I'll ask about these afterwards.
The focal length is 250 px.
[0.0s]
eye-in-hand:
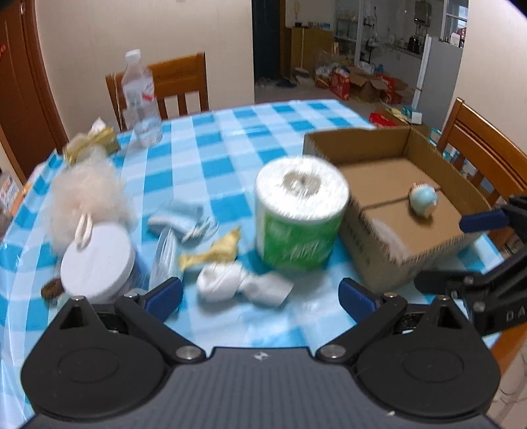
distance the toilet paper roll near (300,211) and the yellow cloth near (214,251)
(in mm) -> 112
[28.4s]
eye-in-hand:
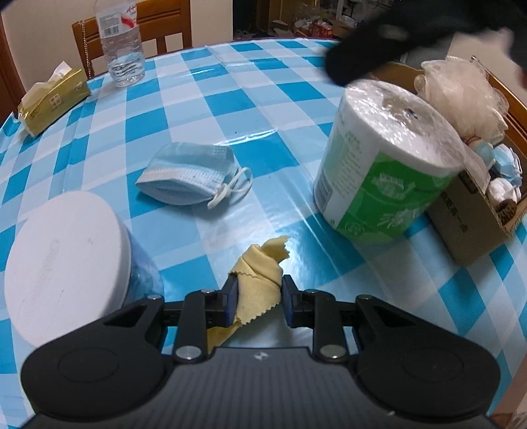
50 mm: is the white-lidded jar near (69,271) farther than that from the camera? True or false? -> true
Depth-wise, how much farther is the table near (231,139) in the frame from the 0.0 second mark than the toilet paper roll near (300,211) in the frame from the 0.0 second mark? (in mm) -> 289
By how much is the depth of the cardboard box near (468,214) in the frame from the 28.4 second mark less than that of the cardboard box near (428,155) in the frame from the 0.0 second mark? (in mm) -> 228
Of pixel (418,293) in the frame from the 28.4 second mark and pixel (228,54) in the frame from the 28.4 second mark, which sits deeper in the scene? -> pixel (228,54) in the frame from the 28.4 second mark
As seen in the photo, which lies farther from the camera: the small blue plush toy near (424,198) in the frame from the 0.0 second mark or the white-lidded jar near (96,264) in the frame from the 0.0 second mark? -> small blue plush toy
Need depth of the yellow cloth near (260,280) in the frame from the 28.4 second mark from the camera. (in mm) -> 139
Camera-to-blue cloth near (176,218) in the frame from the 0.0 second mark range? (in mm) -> 315
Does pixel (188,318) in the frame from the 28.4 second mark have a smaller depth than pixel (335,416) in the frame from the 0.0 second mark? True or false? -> false
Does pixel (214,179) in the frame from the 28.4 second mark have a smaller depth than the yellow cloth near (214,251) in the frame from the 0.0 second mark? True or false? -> true
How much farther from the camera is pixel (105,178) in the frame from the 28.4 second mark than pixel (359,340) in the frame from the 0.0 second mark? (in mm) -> 155
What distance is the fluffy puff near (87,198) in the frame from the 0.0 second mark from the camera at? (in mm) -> 258
